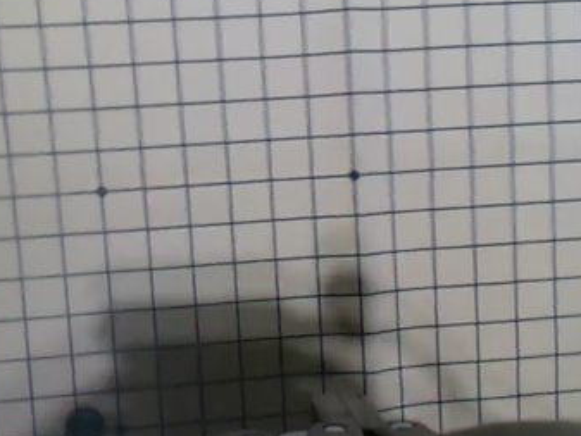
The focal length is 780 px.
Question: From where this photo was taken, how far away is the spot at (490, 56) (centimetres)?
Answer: 45.8

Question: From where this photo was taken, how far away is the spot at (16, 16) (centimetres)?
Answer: 40.4

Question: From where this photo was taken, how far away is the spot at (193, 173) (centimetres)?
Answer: 42.9

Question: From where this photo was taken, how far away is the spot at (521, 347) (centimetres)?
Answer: 47.6

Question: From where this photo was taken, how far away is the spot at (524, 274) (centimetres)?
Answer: 47.3

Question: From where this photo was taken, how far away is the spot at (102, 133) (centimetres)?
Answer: 41.8

